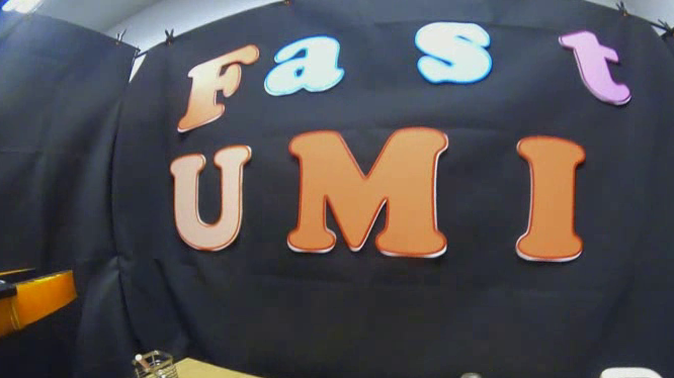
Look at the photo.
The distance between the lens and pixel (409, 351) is 61 centimetres.
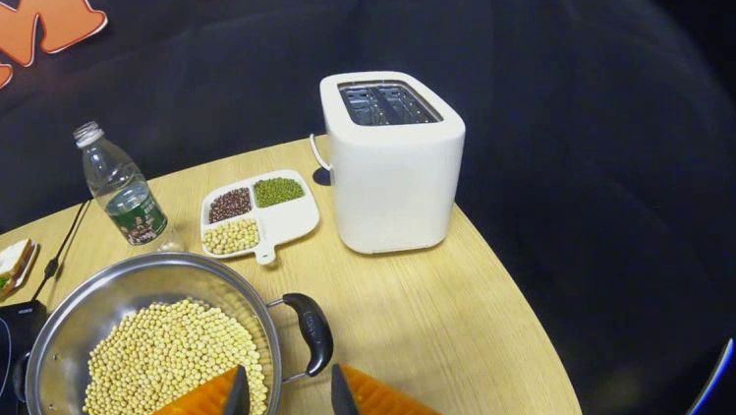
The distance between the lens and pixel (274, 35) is 53 centimetres.
